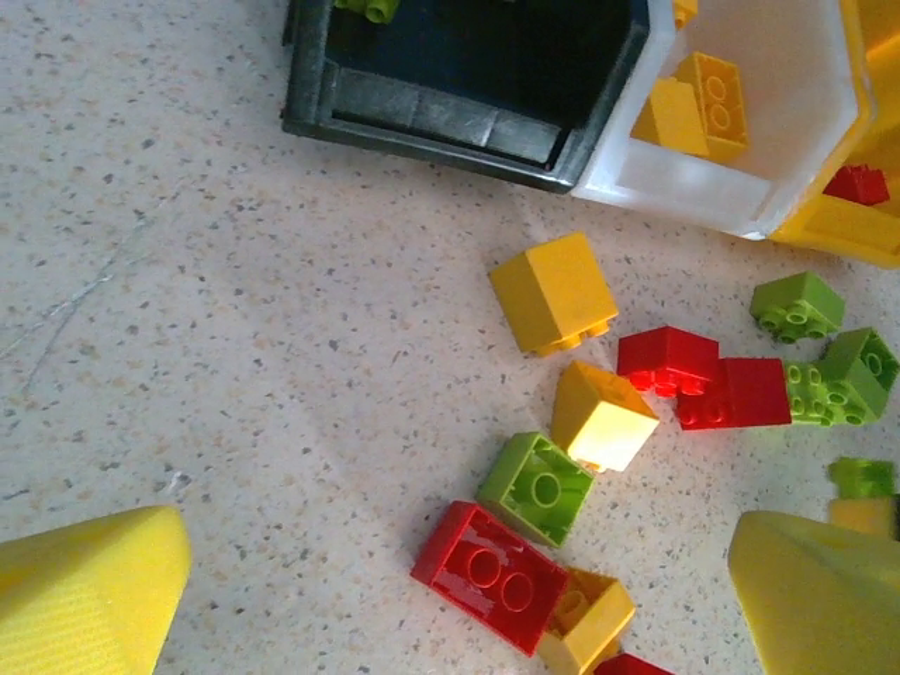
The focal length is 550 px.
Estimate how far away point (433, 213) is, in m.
0.236
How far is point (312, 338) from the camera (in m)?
0.204
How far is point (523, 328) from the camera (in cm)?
23.1
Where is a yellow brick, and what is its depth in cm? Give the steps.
Position in the image: (554, 296)
Edges: (533, 248), (575, 345)
Size in the image = √((575 - 533)² + (345 - 248)²) = 106 px
Actual size ≈ 4.2 cm
Depth = focal length × actual size / size in the image = 550 × 4.2 / 106 = 21.8 cm
